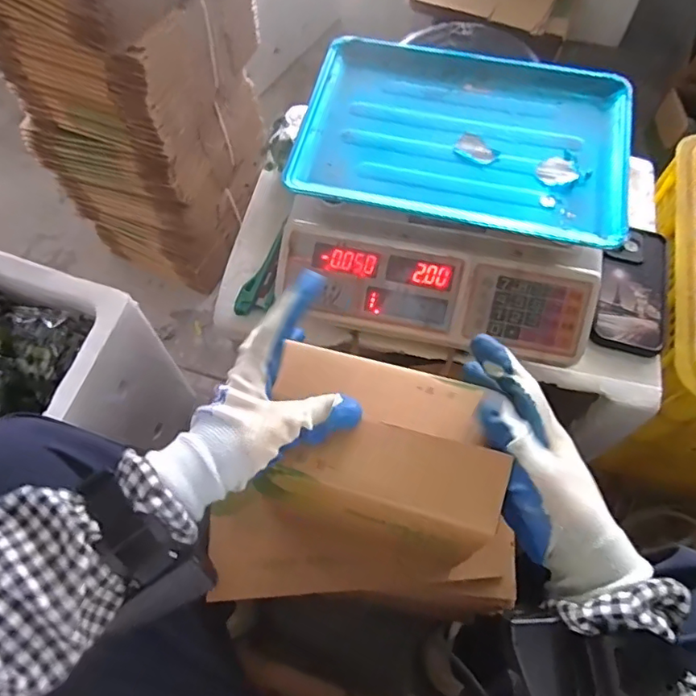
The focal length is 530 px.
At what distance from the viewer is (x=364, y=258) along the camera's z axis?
0.557 m

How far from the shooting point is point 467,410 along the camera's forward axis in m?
0.374

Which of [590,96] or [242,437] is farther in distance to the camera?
[590,96]

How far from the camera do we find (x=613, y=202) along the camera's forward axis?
0.524 metres

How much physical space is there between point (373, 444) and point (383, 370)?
5.8cm

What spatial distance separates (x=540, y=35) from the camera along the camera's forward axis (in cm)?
109.3

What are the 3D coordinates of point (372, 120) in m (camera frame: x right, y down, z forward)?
(0.027, -0.251, 0.600)

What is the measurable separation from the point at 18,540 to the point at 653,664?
1.167ft

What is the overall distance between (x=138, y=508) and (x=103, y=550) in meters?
0.030

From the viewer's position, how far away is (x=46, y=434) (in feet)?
1.294

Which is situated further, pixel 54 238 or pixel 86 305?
pixel 54 238

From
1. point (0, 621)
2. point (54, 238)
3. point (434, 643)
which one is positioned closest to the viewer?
point (0, 621)

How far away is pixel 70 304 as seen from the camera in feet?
2.064

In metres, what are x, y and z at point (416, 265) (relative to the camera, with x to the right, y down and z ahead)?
(0.070, -0.084, 0.552)

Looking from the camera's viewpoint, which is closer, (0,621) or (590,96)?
(0,621)

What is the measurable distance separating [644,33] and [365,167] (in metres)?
1.124

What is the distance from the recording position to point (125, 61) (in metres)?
0.572

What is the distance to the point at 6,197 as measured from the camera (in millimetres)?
1083

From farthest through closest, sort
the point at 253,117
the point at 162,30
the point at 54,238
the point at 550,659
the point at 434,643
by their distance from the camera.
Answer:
the point at 54,238, the point at 253,117, the point at 434,643, the point at 162,30, the point at 550,659

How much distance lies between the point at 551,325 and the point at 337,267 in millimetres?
227

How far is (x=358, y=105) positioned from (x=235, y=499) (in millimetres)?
450

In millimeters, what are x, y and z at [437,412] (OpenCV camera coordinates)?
(63, 47, 377)

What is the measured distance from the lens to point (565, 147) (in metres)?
0.574
